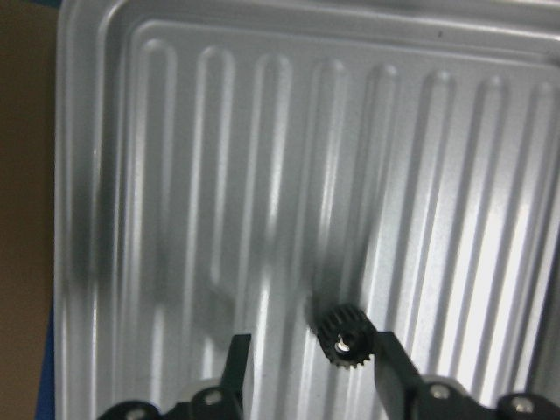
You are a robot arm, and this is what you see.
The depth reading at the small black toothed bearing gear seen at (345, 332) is 15.2 centimetres.
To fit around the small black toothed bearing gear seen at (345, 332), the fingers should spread 2.1 centimetres.
